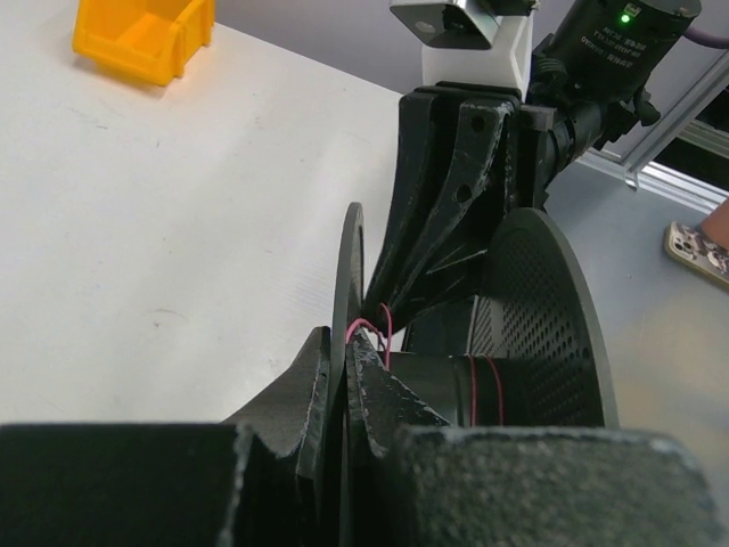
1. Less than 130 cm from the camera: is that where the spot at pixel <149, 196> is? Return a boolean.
true
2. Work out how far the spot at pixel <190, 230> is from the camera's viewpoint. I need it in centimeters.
52.8 cm
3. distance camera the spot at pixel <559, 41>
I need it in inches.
10.8 in
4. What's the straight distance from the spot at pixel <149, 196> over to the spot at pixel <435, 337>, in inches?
16.2 in
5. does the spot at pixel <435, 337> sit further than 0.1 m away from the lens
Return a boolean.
true
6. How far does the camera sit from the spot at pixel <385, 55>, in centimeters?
77.8 cm
